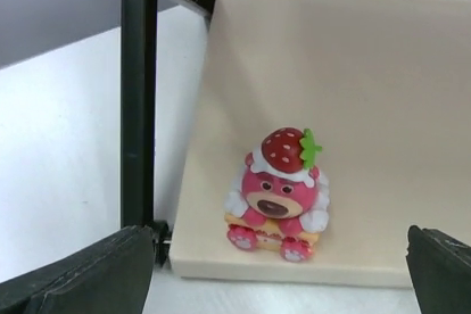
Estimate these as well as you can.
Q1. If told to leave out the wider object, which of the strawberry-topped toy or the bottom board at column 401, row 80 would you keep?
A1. The strawberry-topped toy

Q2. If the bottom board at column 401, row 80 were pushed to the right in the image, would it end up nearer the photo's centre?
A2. No

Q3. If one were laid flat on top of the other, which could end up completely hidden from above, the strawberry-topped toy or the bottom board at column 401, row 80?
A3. The strawberry-topped toy

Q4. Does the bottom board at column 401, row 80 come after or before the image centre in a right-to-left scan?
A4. Before

